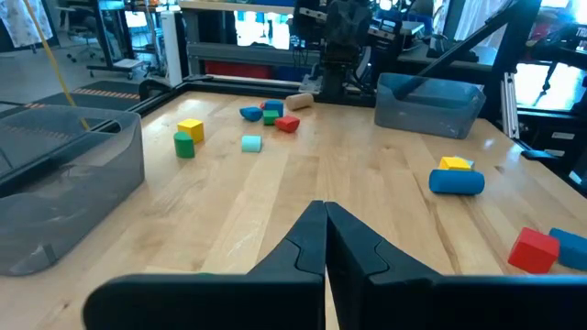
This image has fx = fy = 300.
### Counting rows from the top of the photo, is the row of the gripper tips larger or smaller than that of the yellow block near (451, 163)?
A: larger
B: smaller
A

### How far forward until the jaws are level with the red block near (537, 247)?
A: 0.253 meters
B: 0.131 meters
B

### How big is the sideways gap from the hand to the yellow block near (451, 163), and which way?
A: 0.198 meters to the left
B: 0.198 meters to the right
B

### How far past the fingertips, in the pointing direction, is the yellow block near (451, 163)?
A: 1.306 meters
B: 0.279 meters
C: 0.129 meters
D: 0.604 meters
B

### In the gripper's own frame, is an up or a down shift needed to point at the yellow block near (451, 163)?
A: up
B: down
B

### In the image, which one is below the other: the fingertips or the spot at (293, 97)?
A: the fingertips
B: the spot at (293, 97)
A

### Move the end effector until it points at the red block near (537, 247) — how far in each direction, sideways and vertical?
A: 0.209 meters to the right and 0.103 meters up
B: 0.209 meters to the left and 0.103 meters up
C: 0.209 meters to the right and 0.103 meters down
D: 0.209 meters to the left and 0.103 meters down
C

